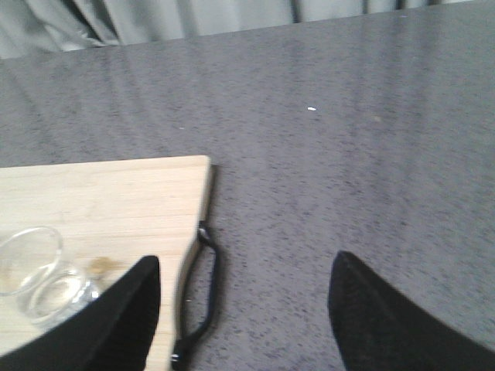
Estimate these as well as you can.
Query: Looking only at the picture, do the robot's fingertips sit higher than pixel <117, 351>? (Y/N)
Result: Y.
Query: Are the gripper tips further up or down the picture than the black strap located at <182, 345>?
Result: Up.
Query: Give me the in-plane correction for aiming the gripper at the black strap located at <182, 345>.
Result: Left by 4.2 centimetres; down by 11.3 centimetres.
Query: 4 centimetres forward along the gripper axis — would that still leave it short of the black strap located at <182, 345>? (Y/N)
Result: Y.
